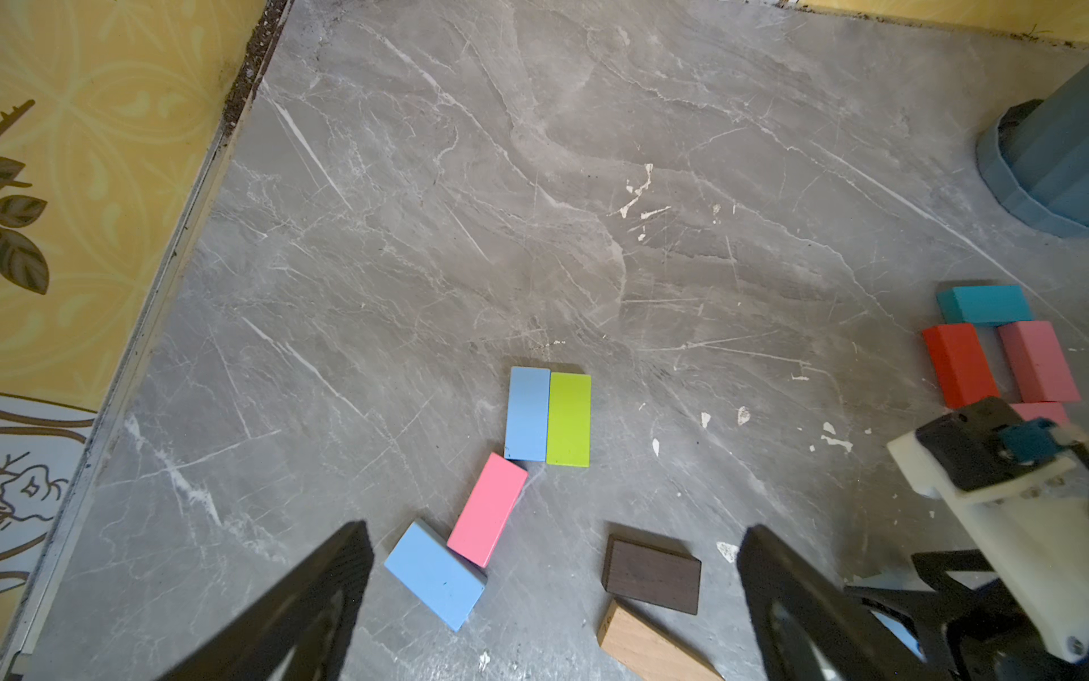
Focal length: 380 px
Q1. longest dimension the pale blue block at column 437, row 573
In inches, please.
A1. Judging from the image, the pale blue block at column 437, row 573 is about 2.4 in long.

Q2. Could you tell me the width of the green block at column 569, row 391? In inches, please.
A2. The width of the green block at column 569, row 391 is 1.1 in.

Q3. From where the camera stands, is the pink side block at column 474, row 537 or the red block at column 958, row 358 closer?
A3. Out of the pink side block at column 474, row 537 and the red block at column 958, row 358, closest to the camera is the pink side block.

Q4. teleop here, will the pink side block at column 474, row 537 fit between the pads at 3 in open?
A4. Yes.

